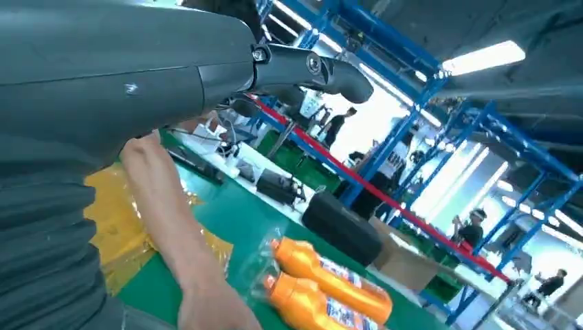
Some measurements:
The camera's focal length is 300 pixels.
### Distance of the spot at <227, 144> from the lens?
0.982 meters.

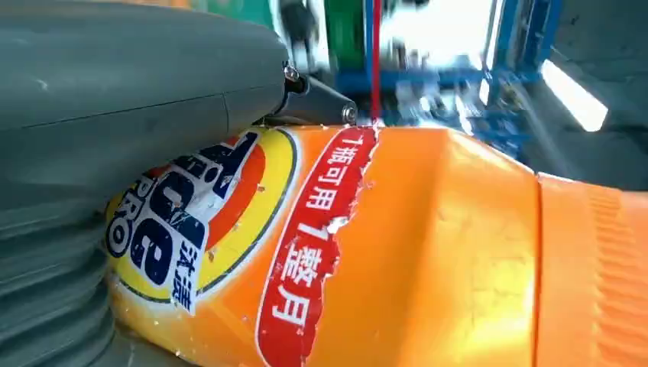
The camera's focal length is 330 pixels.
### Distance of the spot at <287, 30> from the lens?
0.888 meters.

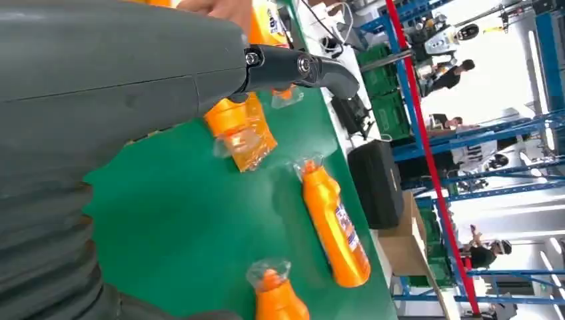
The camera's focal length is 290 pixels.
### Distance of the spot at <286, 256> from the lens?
0.496 meters.

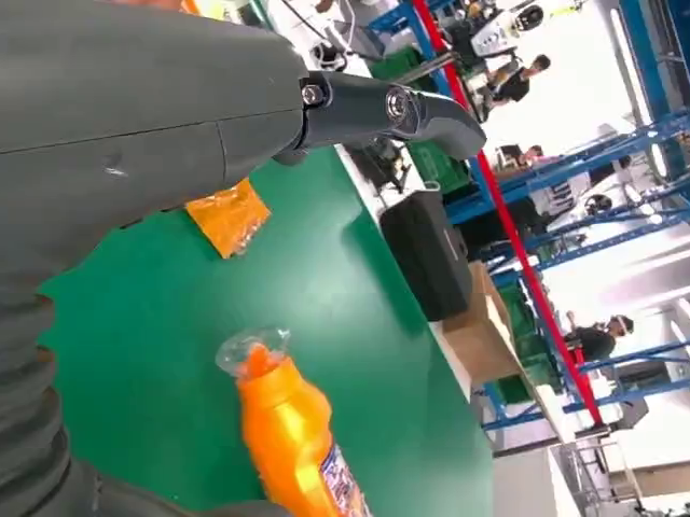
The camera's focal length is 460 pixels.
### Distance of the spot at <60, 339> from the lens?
0.316 meters.

